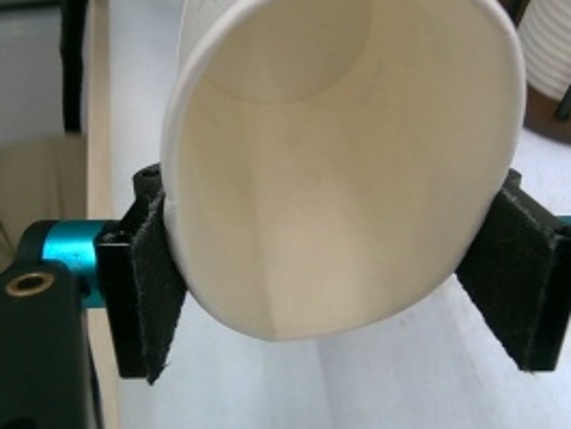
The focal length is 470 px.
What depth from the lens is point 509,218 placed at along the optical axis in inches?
3.28

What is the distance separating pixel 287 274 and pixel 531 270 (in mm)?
49

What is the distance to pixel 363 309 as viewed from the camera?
4.06 inches

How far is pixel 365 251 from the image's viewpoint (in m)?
0.108

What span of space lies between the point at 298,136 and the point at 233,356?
0.345 ft

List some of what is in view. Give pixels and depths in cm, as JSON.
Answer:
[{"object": "cup", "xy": [335, 154], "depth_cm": 12.3}]

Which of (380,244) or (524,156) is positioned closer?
(380,244)

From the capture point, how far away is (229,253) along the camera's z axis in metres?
0.099

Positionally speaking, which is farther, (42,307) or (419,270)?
(419,270)

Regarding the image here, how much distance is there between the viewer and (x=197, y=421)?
18.0cm

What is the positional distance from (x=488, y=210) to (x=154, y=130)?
0.686 feet

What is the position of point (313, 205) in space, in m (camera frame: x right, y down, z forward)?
(0.007, -0.002, 0.117)

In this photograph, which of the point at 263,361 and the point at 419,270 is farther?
the point at 263,361

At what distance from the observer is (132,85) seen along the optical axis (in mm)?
280

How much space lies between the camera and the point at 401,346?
19.4 cm

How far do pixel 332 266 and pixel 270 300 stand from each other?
17 millimetres

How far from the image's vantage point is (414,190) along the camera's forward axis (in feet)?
0.340

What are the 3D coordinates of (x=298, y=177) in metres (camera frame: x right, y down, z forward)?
(0.003, -0.009, 0.122)
